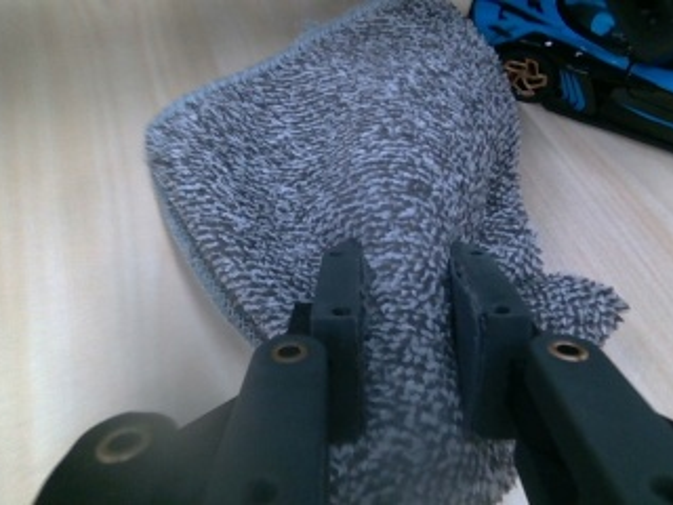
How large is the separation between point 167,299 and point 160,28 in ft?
0.44

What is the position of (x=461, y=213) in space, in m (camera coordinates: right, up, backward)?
(0.028, 0.009, -0.099)

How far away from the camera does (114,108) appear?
0.19m

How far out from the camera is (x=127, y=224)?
0.541 feet

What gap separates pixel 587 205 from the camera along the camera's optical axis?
0.485 ft

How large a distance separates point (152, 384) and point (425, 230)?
97 millimetres

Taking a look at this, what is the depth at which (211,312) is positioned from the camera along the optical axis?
0.15 metres

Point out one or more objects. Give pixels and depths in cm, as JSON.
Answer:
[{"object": "grey terry cloth", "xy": [360, 148], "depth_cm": 10.3}]

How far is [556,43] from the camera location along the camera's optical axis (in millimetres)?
150

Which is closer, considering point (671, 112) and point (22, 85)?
point (671, 112)

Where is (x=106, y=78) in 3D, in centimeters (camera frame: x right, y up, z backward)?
(-9.7, 7.4, -19.9)

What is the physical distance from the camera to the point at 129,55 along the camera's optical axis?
0.20 m

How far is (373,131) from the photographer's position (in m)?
0.10

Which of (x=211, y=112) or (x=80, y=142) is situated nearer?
(x=211, y=112)

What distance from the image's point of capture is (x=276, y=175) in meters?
0.11

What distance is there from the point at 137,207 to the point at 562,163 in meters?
0.15

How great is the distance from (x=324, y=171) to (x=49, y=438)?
112 millimetres

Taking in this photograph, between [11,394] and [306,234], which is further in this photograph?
[11,394]
